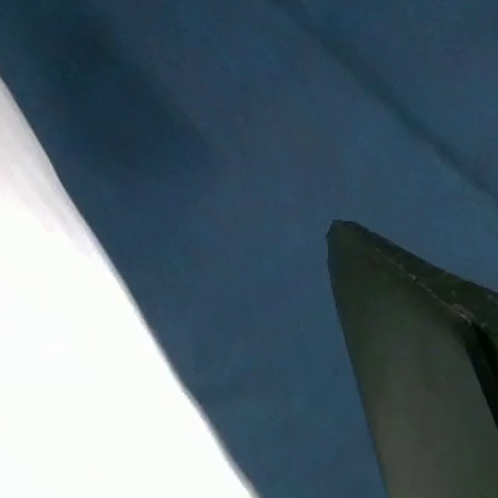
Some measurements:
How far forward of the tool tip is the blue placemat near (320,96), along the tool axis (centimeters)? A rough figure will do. approximately 8cm
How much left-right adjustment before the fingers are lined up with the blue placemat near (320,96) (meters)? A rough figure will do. right 0.06m
